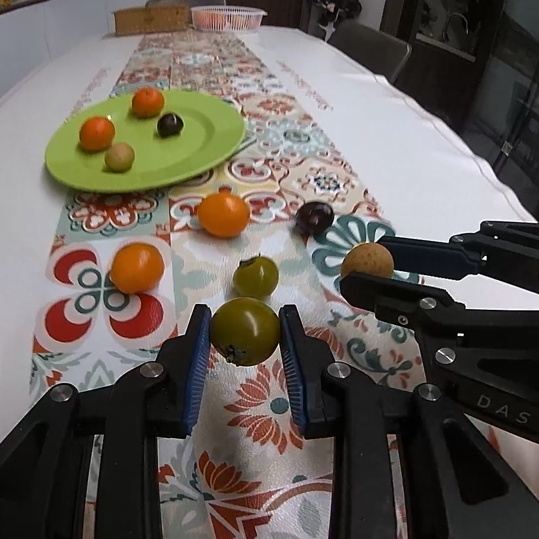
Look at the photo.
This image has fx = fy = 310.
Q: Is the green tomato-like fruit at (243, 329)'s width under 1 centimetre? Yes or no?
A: No
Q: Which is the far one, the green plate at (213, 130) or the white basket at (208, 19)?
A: The white basket
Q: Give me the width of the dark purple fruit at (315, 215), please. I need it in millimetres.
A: 30 millimetres
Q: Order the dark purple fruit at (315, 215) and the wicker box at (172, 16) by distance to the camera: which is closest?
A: The dark purple fruit
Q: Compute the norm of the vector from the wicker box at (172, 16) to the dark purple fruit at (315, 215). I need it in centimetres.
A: 95.1 centimetres
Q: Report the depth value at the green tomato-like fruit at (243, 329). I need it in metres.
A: 0.108 metres
